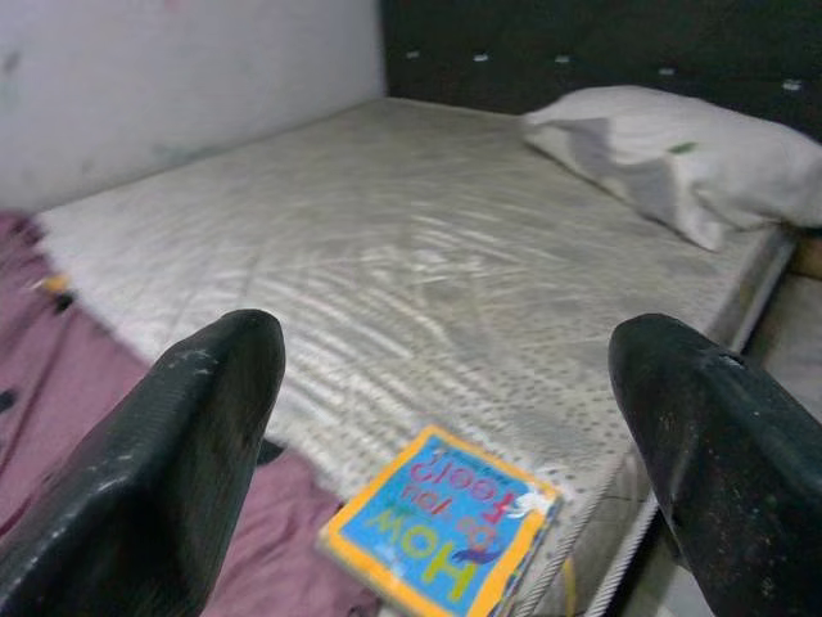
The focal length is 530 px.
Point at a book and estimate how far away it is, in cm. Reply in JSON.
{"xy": [443, 532], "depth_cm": 47.1}
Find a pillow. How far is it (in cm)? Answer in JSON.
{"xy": [703, 167], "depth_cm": 87.3}
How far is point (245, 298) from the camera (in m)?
0.826
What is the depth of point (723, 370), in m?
0.071
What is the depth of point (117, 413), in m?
0.064
